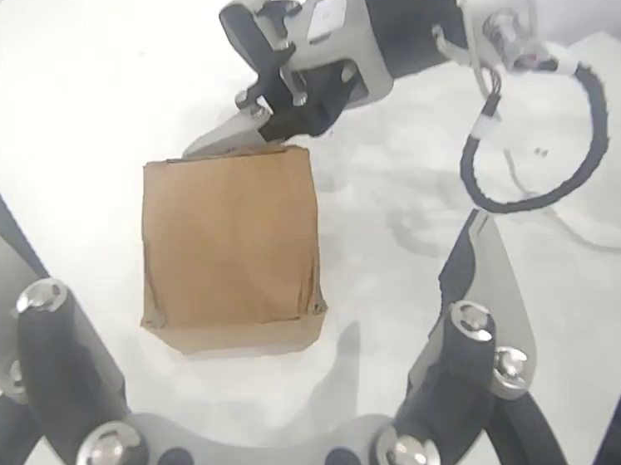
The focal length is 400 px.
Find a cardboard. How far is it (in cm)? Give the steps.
Location: (227, 228)
Opposite edges: (143, 252), (317, 247)
Size in the image = √((317 − 143)² + (252 − 247)²) = 174 px
Physical size ≈ 7.5 cm
Depth = focal length × physical size / size in the image = 400 × 7.5 / 174 = 17.2 cm
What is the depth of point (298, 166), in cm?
18.3
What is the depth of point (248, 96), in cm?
20.0
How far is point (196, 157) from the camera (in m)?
0.21
